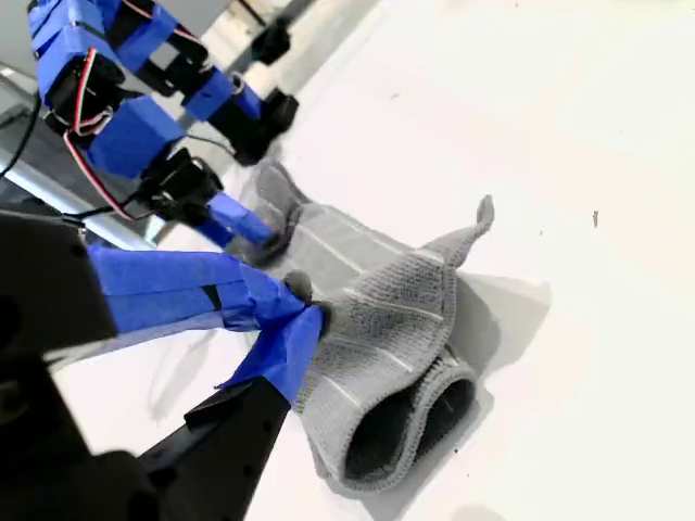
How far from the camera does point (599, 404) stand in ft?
0.520

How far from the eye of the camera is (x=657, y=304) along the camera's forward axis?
162 millimetres

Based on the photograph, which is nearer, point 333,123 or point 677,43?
point 677,43

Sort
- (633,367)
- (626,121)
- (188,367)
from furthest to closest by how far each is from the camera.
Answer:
1. (188,367)
2. (626,121)
3. (633,367)

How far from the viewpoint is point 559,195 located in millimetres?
217

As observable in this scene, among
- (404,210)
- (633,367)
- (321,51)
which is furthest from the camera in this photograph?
(321,51)

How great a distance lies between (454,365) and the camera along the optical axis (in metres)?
0.180

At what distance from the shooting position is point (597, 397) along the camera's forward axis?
16.0cm

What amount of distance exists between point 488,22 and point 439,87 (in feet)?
0.206

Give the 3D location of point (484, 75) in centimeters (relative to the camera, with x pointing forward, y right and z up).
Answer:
(32.2, 8.7, 12.1)

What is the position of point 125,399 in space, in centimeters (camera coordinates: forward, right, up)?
(45.2, -20.7, -12.8)

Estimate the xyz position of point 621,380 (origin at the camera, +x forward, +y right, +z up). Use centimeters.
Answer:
(15.8, 8.6, -3.9)

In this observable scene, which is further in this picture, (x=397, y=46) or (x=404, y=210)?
(x=397, y=46)

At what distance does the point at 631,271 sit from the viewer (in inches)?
6.88

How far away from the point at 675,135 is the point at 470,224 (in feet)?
0.302

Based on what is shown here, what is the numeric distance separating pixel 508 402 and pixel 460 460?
0.028m

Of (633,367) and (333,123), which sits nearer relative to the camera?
(633,367)

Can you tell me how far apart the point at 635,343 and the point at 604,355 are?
0.010 m

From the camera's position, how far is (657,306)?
162 mm

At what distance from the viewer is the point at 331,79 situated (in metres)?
0.562

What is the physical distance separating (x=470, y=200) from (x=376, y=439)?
0.445 ft

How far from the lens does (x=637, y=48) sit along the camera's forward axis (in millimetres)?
235

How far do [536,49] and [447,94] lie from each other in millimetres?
65
